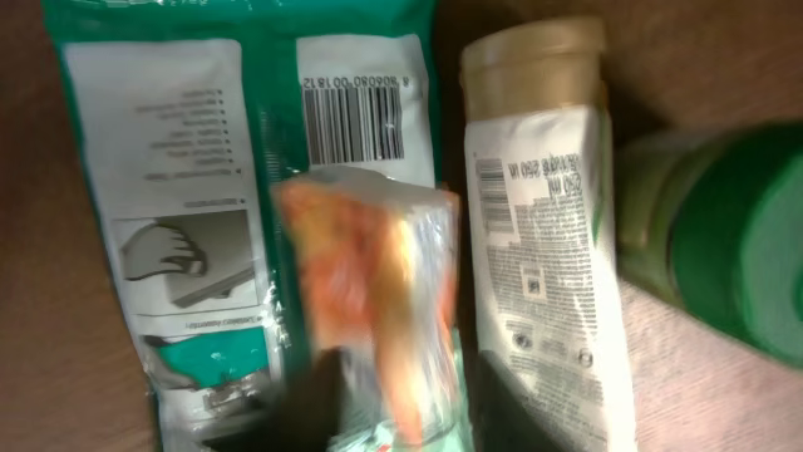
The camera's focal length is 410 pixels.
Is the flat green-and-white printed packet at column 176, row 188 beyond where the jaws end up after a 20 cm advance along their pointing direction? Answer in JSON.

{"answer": false}

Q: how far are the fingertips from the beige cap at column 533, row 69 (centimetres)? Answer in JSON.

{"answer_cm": 9.6}

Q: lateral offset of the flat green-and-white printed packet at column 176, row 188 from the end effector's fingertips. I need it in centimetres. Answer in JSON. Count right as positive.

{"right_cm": -8.3}

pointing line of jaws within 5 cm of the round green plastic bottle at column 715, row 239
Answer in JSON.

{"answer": false}

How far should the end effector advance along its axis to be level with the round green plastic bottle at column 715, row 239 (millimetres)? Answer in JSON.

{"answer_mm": 21}

